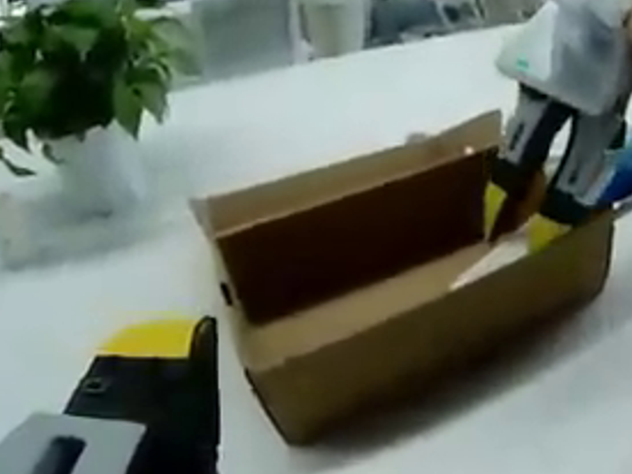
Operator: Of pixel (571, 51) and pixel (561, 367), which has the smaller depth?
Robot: pixel (571, 51)
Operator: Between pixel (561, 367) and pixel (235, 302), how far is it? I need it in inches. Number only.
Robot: 9.5
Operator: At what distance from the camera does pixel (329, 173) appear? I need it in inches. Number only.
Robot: 22.4
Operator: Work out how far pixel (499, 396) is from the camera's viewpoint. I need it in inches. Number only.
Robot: 12.7
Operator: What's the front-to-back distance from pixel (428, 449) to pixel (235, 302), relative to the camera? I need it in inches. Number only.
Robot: 1.9
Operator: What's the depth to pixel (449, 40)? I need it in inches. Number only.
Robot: 44.8
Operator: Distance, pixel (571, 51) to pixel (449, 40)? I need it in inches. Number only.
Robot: 39.5
